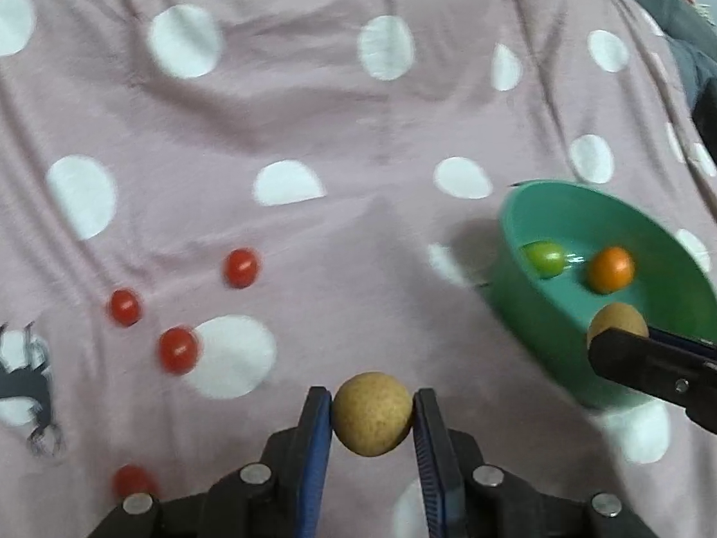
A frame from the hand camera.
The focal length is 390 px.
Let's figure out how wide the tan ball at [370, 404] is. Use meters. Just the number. 0.023
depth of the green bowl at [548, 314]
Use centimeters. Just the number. 21.1
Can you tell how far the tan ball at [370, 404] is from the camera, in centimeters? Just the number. 10.6
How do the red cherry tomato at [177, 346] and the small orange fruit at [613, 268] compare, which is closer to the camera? red cherry tomato
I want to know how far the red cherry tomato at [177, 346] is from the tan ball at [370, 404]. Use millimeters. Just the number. 180
